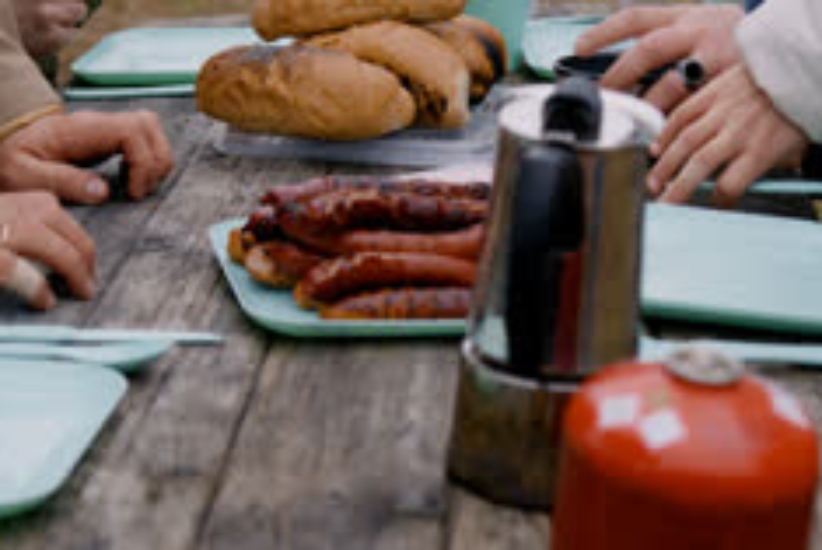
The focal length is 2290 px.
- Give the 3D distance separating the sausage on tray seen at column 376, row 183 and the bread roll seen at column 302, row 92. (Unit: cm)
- About 16.7 centimeters
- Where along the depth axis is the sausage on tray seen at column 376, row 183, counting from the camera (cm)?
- About 138.1 centimeters
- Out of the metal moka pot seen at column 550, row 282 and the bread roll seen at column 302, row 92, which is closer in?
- The metal moka pot
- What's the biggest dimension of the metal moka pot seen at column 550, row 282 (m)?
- About 0.200 meters
